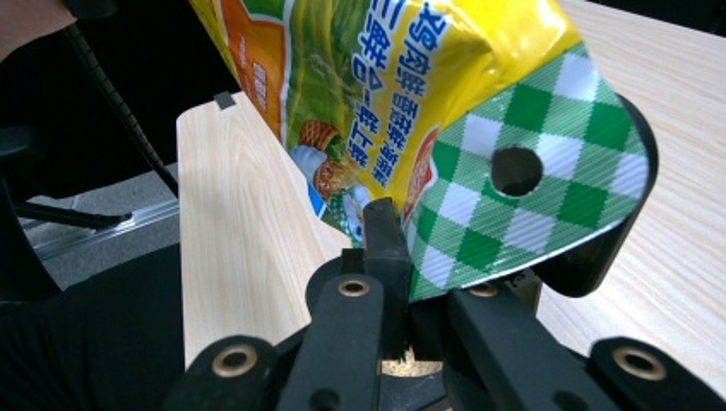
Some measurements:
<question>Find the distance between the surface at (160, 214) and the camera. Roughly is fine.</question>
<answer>Roughly 131 centimeters.</answer>
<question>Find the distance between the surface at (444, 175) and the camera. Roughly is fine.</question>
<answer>Roughly 7 centimeters.</answer>
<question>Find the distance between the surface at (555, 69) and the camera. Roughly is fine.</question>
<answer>Roughly 6 centimeters.</answer>
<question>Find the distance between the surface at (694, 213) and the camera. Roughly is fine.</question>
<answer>Roughly 25 centimeters.</answer>
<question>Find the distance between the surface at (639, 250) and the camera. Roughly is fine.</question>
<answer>Roughly 24 centimeters.</answer>
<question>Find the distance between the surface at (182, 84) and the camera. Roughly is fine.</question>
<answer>Roughly 114 centimeters.</answer>
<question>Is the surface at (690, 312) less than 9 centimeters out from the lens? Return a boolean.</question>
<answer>false</answer>
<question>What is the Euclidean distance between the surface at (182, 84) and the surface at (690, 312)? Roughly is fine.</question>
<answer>My estimate is 126 centimeters.</answer>
